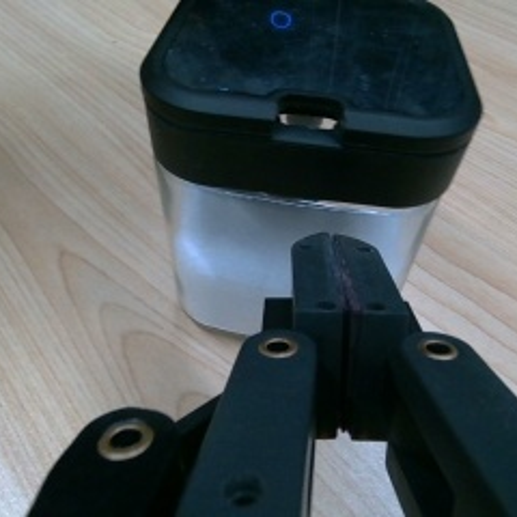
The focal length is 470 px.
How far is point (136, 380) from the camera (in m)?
0.14
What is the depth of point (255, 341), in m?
0.08
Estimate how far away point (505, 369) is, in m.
0.15
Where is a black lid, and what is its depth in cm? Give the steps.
Pixel: (263, 70)
Endpoints: (145, 89), (465, 67)
Span in pixels = √((465 - 145)² + (89 - 67)²) = 321 px
True span ≈ 7.1 cm
Distance = focal length · true span / span in pixels = 470 · 7.1 / 321 = 10.4 cm
